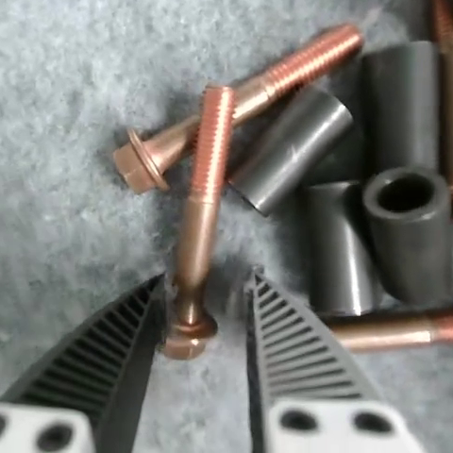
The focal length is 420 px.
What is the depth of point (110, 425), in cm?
8.2
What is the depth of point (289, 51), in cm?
12.2
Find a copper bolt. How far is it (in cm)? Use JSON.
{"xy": [371, 332], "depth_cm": 11.6}
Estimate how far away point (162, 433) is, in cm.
13.4
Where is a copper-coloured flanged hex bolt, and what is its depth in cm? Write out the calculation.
Position in the image: (192, 326)
Edge pixels: (187, 358), (224, 87)
Span in the image = √((224 − 187)² + (358 − 87)²) = 274 px
Physical span ≈ 7.3 cm
Depth = focal length × physical span / span in the image = 420 × 7.3 / 274 = 11.2 cm
